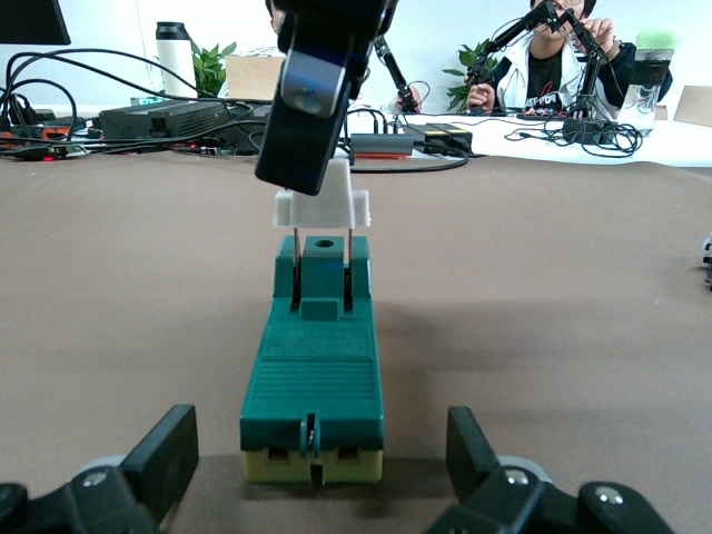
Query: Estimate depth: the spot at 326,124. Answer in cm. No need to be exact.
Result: 15 centimetres
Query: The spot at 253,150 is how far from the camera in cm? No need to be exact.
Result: 63 centimetres
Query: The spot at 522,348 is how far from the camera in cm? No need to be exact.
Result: 21 centimetres
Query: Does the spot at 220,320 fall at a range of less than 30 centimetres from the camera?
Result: yep
